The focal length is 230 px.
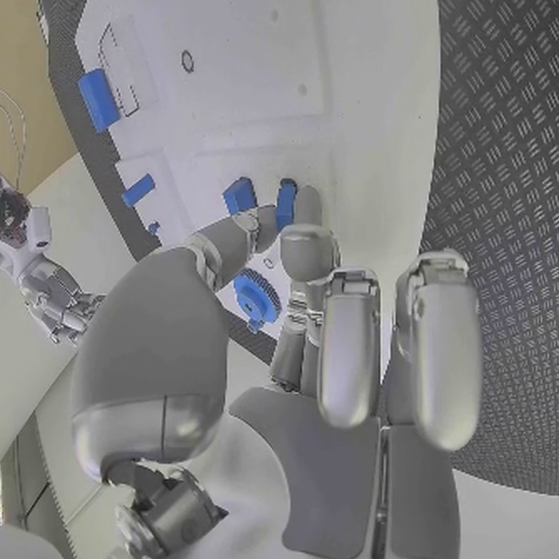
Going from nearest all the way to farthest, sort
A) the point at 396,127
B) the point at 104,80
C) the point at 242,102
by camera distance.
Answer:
the point at 396,127 → the point at 242,102 → the point at 104,80

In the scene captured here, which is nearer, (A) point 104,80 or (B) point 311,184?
(B) point 311,184

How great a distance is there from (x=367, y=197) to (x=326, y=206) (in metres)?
0.025

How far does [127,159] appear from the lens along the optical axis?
0.818ft

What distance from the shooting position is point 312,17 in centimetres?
7.2

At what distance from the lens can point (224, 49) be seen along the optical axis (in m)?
0.098

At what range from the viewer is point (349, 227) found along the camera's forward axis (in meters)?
0.131

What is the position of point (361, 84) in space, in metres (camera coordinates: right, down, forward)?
(0.037, -0.068, 0.082)

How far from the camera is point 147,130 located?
194mm

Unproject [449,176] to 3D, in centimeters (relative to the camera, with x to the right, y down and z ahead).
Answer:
(8.4, -3.9, 9.0)

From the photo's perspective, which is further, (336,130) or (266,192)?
(266,192)

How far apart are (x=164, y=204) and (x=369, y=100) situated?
235 millimetres

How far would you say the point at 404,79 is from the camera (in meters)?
0.072

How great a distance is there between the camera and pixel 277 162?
0.128 metres

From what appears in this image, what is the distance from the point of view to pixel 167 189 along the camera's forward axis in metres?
0.218

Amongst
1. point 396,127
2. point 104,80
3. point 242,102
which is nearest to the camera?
point 396,127

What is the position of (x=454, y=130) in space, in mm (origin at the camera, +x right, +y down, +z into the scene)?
(81, -52, 78)

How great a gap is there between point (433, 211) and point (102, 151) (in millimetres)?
509

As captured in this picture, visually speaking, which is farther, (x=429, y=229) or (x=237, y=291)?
(x=237, y=291)

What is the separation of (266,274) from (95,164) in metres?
0.500

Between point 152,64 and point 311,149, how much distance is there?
14.8cm

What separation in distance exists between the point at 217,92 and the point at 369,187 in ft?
0.335

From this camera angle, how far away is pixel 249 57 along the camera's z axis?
9.5cm
